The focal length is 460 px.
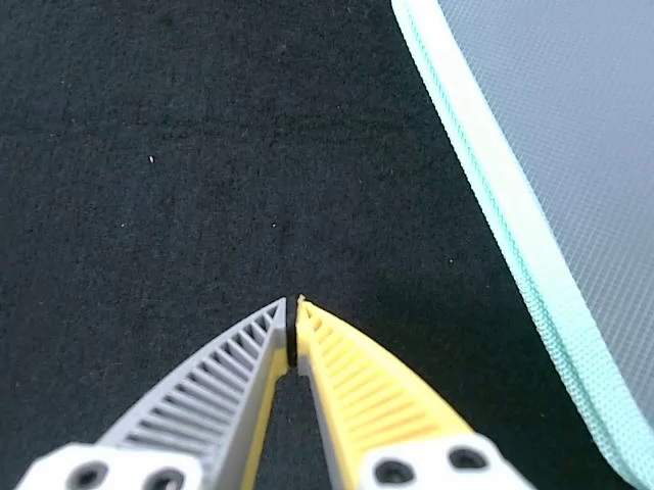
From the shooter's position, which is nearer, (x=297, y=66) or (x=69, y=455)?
(x=69, y=455)

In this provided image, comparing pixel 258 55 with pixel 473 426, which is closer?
pixel 473 426

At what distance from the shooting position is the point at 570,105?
165mm

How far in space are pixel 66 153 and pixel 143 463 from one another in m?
0.155

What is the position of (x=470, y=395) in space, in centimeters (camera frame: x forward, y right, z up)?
(14.2, 4.7, -4.8)

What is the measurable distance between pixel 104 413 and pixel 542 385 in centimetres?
13.9

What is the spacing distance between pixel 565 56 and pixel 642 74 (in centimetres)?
2.7

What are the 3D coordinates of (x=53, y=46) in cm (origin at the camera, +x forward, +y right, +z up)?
(20.6, -11.6, 8.5)

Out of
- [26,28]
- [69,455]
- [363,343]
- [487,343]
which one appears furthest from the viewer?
[26,28]

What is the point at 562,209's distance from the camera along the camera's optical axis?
15.5 centimetres

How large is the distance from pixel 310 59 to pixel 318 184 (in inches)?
2.13

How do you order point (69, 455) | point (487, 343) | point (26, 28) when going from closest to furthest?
point (69, 455)
point (487, 343)
point (26, 28)

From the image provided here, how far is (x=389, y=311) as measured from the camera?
152 millimetres

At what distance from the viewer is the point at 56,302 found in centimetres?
16.8

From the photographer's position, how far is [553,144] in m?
0.162

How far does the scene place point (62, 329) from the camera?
0.165 m

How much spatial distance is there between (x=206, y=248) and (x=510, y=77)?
0.417 feet

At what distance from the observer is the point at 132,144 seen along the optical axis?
0.185 m

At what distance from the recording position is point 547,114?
0.165 m

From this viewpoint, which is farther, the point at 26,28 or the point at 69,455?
the point at 26,28

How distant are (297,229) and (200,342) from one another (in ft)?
0.167

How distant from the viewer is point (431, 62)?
166mm

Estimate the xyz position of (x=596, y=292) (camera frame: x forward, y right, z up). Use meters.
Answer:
(0.146, 0.088, -0.017)
